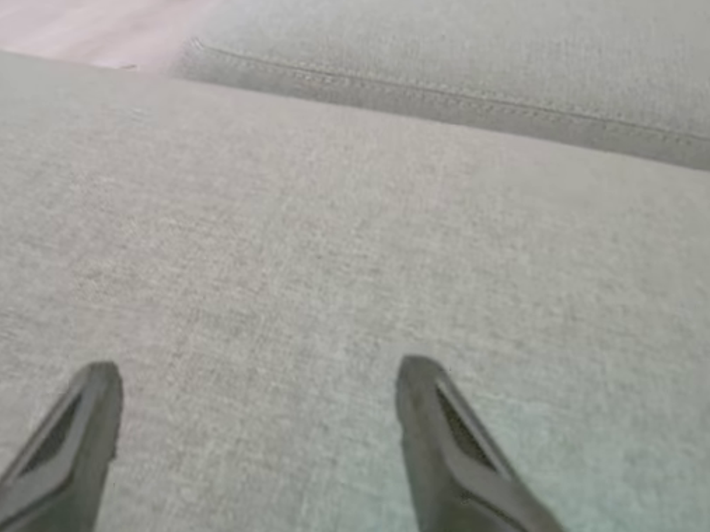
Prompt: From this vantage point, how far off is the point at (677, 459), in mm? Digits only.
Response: 138

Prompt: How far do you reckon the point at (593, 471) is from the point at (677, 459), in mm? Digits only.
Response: 18

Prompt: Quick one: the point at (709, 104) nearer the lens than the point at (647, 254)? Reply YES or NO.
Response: NO.

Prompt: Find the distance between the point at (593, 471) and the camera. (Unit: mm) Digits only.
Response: 132

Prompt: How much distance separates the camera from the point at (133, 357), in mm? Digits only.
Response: 135

